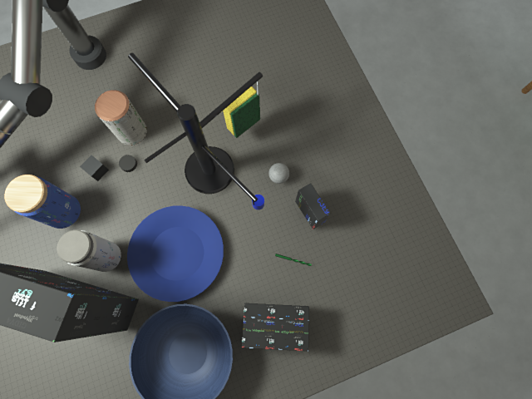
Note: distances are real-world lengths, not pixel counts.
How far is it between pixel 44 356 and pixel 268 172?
55.6 cm

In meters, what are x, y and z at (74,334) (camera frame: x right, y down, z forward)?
(-0.263, 0.186, 0.532)

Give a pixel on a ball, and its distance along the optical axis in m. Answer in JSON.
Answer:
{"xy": [278, 173], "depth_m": 0.784}

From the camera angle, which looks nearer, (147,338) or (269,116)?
(147,338)

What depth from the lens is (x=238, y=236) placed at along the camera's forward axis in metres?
0.791

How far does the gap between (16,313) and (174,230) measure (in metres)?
0.335

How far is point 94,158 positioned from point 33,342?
1.223ft

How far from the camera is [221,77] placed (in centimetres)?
89.1

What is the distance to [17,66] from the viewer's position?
633 millimetres

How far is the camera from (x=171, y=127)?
85.7cm

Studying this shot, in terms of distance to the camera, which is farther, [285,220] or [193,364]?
[285,220]

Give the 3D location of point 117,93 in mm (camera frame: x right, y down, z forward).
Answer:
(-285, -203, 742)

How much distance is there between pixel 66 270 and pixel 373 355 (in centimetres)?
62.1

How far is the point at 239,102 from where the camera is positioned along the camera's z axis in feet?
2.317

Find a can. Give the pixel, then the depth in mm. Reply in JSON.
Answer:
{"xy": [120, 117], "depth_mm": 733}

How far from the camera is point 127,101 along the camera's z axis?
2.426ft

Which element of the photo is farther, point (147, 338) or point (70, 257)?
point (147, 338)

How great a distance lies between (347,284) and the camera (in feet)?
2.510

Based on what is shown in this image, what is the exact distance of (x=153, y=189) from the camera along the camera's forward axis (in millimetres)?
818
